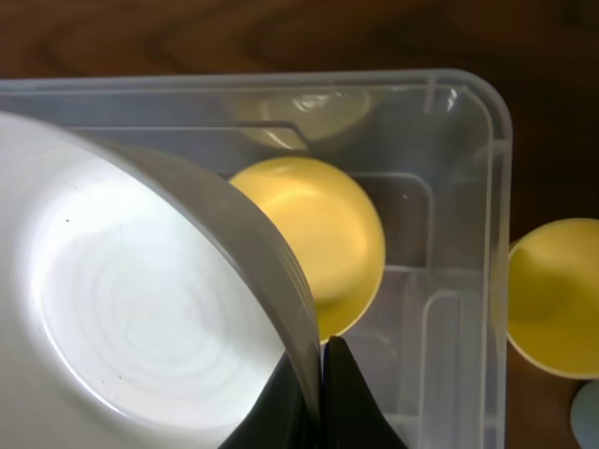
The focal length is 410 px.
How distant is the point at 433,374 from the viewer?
28.0 centimetres

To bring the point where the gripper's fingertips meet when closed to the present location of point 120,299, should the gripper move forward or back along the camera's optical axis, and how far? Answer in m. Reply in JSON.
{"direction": "forward", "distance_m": 0.038}

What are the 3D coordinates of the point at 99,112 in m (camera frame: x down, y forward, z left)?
(-0.060, 0.218, 0.107)

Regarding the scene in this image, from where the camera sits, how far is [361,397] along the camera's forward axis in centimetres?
6.5

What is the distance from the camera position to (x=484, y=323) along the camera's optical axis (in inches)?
6.31

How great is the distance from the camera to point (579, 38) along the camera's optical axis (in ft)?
0.919

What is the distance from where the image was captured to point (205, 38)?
0.347 meters

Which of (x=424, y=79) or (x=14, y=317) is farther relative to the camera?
(x=424, y=79)

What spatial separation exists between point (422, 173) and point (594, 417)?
0.177 metres

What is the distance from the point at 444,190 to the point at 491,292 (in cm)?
12.7

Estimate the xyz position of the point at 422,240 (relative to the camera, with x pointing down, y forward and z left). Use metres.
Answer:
(0.011, 0.289, -0.089)

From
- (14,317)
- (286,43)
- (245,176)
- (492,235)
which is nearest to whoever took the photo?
(14,317)

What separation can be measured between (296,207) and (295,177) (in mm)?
26

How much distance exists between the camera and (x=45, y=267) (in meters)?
0.137

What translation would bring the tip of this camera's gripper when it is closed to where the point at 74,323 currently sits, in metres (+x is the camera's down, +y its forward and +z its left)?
(-0.001, 0.045, 0.080)

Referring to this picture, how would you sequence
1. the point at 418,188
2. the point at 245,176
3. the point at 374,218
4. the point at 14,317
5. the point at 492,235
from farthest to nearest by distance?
the point at 418,188, the point at 245,176, the point at 374,218, the point at 492,235, the point at 14,317

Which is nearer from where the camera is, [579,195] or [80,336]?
[80,336]

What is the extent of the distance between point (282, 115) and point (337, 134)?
0.123 feet

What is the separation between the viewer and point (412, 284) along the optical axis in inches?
11.34

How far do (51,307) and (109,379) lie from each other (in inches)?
1.24

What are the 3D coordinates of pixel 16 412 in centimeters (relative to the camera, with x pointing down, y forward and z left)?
(6.2, 13.5, 9.3)

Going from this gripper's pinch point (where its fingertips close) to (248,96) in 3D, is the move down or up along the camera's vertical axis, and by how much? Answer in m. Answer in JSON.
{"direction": "up", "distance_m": 0.094}

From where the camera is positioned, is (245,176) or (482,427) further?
(245,176)

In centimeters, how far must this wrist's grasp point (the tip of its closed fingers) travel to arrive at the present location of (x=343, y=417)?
3.6

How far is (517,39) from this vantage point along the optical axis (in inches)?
11.40

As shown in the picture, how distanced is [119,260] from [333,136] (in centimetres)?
14.2

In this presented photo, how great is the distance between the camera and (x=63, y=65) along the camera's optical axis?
0.375m
